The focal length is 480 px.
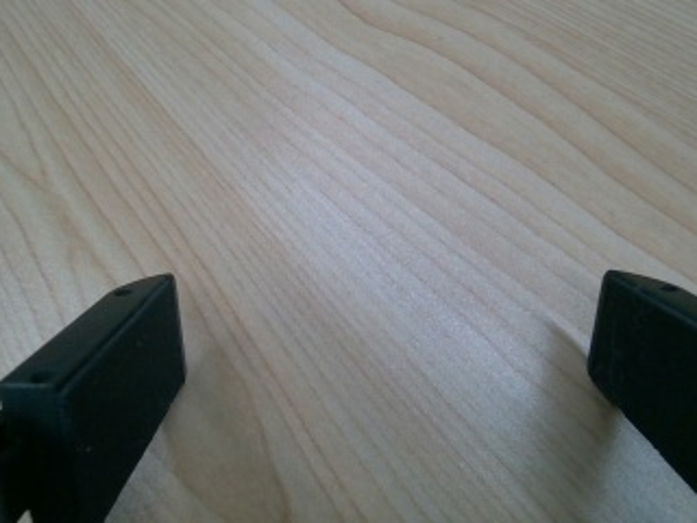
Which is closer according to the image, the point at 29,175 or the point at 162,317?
the point at 162,317

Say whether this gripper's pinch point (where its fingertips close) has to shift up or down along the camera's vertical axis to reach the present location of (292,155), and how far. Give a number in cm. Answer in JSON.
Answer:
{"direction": "up", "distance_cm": 3.5}

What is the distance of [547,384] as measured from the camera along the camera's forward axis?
9.9cm

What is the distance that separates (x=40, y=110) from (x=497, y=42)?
13.8 centimetres

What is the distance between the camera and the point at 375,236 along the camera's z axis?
115 mm

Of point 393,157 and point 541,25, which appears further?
point 541,25

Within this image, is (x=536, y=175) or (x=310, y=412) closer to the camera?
(x=310, y=412)

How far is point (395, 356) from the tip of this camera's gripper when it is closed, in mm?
18

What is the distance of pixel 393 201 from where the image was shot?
12.0 cm

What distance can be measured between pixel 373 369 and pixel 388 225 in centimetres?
3.6

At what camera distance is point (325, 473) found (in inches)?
3.55

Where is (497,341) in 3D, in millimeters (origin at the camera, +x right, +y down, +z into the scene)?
(32, 17, 103)

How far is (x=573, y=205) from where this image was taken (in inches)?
4.71

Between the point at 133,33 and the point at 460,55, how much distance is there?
0.340 feet

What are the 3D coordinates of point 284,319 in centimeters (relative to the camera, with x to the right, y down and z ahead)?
(-1.4, 1.3, 10.5)

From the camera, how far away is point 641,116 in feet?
0.439

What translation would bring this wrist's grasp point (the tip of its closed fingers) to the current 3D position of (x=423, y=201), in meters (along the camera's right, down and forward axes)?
(0.011, -0.022, 0.007)

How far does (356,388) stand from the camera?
0.098 meters

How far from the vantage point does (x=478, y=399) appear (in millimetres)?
97

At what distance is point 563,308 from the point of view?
0.349 ft

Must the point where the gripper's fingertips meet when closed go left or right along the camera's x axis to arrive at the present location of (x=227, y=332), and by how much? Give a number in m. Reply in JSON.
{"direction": "left", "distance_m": 0.034}

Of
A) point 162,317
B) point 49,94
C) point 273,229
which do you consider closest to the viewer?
point 162,317

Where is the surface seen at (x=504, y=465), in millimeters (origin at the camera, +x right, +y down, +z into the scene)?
(30, 39, 91)

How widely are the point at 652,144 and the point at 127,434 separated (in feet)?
0.466

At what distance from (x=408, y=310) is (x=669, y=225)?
0.070 meters

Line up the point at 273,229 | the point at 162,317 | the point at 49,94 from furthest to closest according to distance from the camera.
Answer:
the point at 49,94
the point at 273,229
the point at 162,317

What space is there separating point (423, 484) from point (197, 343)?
0.054 metres
